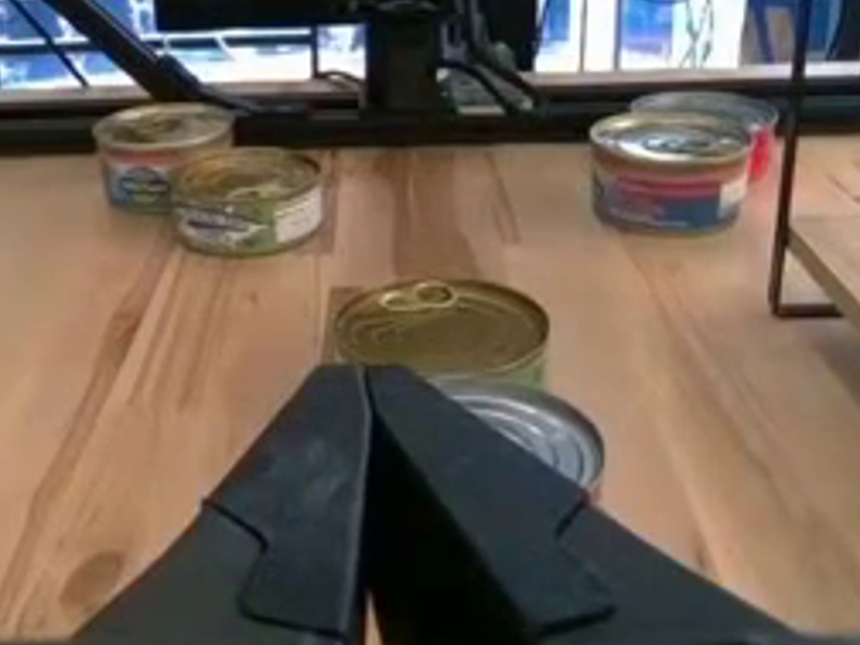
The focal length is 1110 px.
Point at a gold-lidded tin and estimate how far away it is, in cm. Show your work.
Position in the image: (244, 189)
Edge pixels: (175, 201), (322, 201)
Apparent size = 322 - 175 = 147 px
Actual size ≈ 8.0 cm
Depth = focal length * actual size / apparent size = 1110 * 8.0 / 147 = 60.4 cm
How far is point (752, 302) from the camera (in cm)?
51.3
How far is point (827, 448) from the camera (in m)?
0.404
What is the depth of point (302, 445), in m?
0.085
